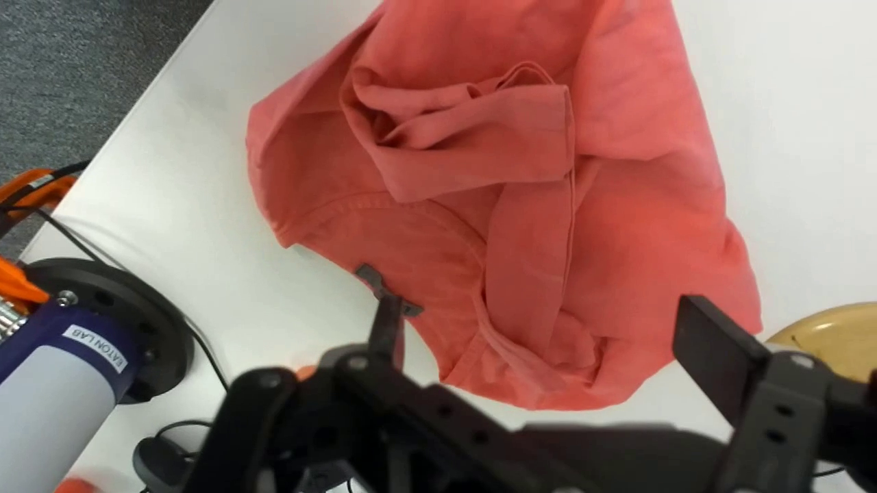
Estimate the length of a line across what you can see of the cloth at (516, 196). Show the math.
True span ≈ 27.4 cm
Opposite edges: (324, 255), (709, 138)
Span in the image = sqrt((709 - 324)^2 + (255 - 138)^2) = 402 px
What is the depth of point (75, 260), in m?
0.406
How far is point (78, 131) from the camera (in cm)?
116.4
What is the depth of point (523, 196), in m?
0.314
